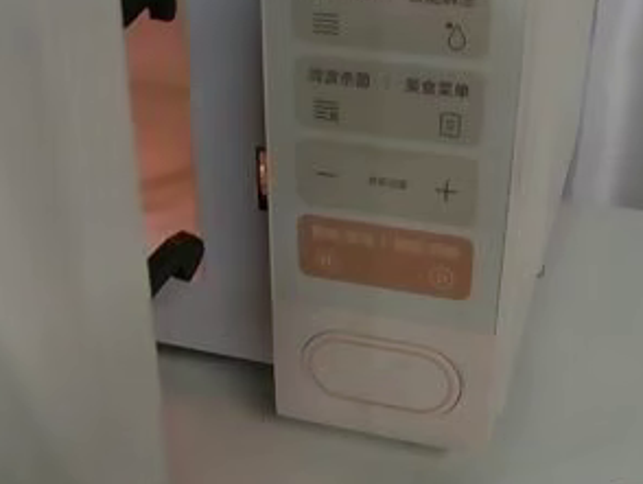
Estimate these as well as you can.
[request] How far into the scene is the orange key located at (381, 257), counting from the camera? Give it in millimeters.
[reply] 280
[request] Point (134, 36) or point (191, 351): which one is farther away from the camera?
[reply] point (191, 351)
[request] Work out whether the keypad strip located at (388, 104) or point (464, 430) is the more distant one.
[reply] point (464, 430)
